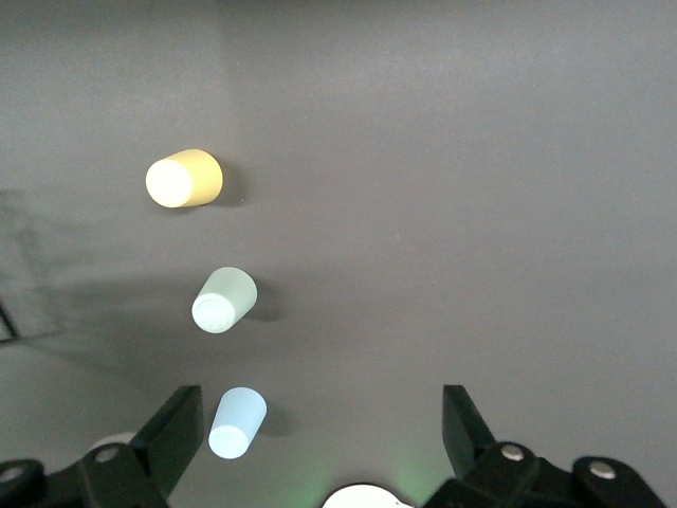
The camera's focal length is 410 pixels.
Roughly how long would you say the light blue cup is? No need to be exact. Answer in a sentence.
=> I'd say 104 millimeters.
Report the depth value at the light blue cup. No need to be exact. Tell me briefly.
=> About 583 millimeters.
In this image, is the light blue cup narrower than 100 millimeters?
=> yes
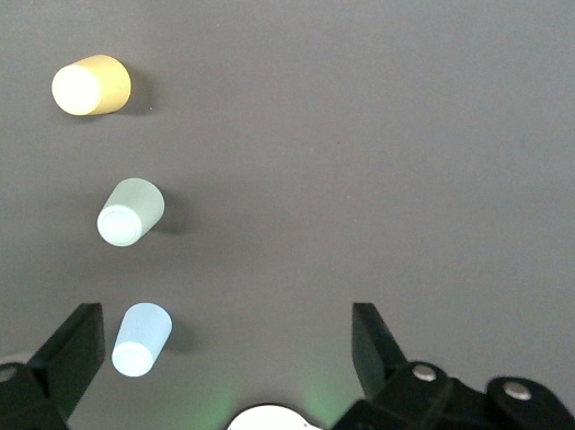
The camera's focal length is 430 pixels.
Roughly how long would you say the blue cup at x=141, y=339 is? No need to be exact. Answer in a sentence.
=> I'd say 102 millimeters.
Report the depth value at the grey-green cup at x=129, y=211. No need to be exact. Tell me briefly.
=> About 497 millimeters.
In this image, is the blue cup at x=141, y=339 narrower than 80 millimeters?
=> yes
